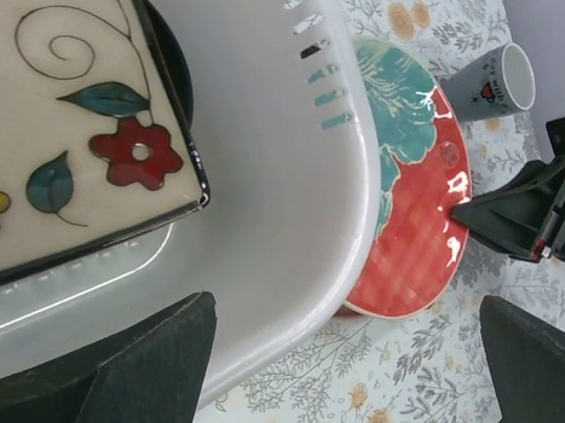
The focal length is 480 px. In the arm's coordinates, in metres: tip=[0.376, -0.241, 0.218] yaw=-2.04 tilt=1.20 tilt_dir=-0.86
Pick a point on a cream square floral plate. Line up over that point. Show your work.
Cream square floral plate: at (58, 110)
Going straight down, the gripper lands at: (126, 314)
Gap right in the picture ≈ -0.056 m
Gap up in the picture ≈ 0.098 m
Picture right, in the arm's axes = (cos(yaw), sin(yaw)) = (cos(-2.04), sin(-2.04)) = (-0.452, -0.892)
Picture up, in the arm's axes = (-sin(yaw), cos(yaw)) = (0.892, -0.452)
Move = gap right · picture right + gap up · picture up = -0.056 · (-0.452, -0.892) + 0.098 · (0.892, -0.452) = (0.113, 0.006) m
Goal = tip + move = (0.376, -0.241) + (0.113, 0.006) = (0.489, -0.235) m
Distance to move = √(0.113² + 0.006²) = 0.113 m
Already lined up (within 0.02 m)? 0.113 ≥ 0.02, so no
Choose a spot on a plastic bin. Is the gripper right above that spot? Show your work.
Plastic bin: at (275, 134)
Going straight down, the gripper lands at: (126, 314)
Gap right in the picture ≈ 0.033 m
Gap up in the picture ≈ 0.094 m
Picture right, in the arm's axes = (cos(yaw), sin(yaw)) = (cos(-2.04), sin(-2.04)) = (-0.452, -0.892)
Picture up, in the arm's axes = (-sin(yaw), cos(yaw)) = (0.892, -0.452)
Move = gap right · picture right + gap up · picture up = 0.033 · (-0.452, -0.892) + 0.094 · (0.892, -0.452) = (0.069, -0.072) m
Goal = tip + move = (0.376, -0.241) + (0.069, -0.072) = (0.445, -0.313) m
Distance to move = √(0.069² + (-0.072)²) = 0.100 m
Lined up (within 0.02 m)? 0.100 ≥ 0.02, so no
